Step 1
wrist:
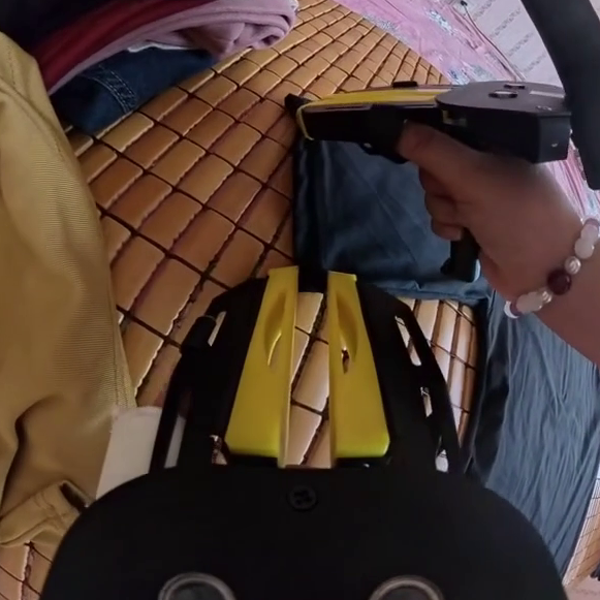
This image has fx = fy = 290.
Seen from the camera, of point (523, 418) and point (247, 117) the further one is point (523, 418).
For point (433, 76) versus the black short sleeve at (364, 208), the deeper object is point (433, 76).
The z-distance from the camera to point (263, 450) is 64 mm.
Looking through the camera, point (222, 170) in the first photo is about 180 mm away.
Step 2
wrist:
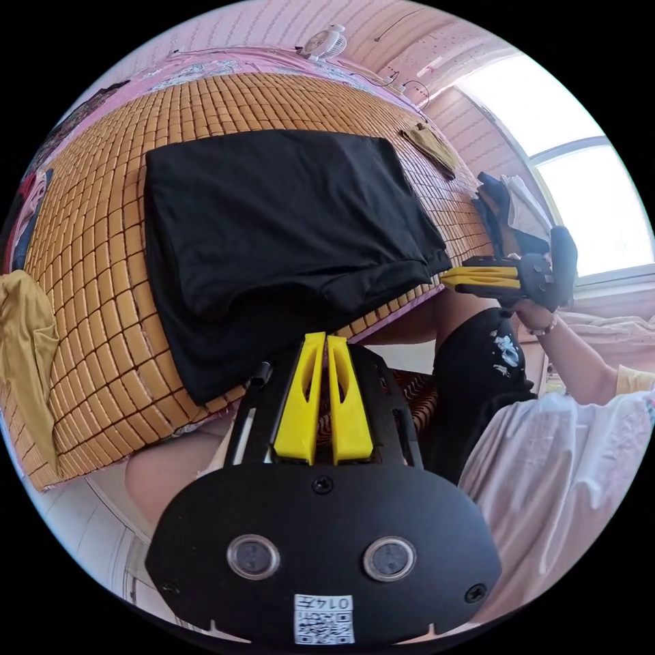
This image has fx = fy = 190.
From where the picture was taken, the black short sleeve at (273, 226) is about 201 mm away.
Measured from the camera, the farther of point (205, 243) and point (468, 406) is point (468, 406).
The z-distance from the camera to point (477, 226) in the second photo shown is 485 mm.
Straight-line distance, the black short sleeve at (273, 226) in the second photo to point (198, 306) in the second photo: 124 mm.
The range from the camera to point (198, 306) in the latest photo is 162 mm.
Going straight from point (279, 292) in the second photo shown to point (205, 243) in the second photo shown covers 99 mm.
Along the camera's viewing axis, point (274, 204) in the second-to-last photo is 189 mm out.
